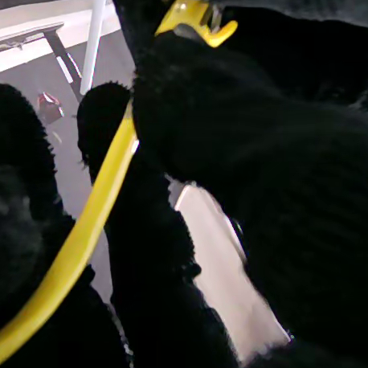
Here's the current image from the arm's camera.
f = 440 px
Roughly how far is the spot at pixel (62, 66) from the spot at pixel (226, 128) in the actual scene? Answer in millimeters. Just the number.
828
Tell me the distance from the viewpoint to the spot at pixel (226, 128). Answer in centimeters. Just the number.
7.4
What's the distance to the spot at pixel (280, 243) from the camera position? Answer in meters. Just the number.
0.065
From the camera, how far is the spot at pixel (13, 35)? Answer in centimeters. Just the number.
71.8
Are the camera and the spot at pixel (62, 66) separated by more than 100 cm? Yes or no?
No.
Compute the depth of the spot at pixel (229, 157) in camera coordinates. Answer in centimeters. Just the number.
7.3
